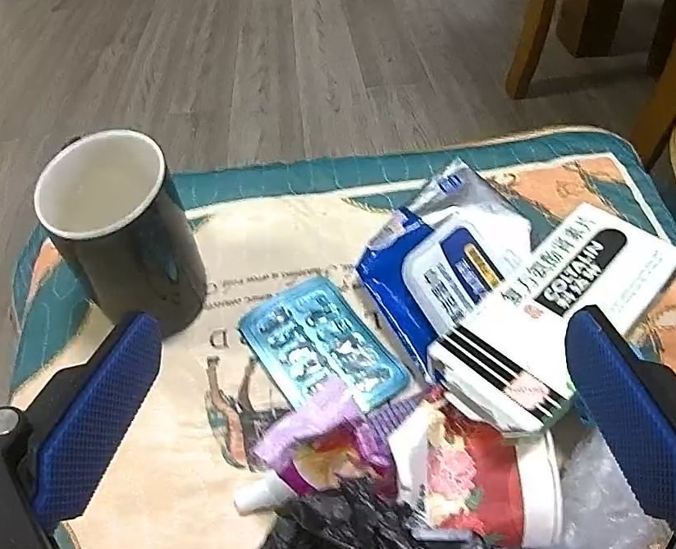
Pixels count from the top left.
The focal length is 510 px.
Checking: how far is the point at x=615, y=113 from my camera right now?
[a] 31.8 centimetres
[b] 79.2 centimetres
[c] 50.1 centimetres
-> [b] 79.2 centimetres
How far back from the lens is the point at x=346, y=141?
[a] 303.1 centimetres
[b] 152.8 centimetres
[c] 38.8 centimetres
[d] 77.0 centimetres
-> [d] 77.0 centimetres
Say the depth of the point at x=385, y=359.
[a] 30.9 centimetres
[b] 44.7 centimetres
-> [a] 30.9 centimetres
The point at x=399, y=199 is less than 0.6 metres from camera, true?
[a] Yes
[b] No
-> [a] Yes
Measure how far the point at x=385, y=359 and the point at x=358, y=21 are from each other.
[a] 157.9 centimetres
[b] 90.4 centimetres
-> [b] 90.4 centimetres
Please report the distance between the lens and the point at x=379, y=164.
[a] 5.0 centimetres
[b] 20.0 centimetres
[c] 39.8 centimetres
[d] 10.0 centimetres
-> [c] 39.8 centimetres
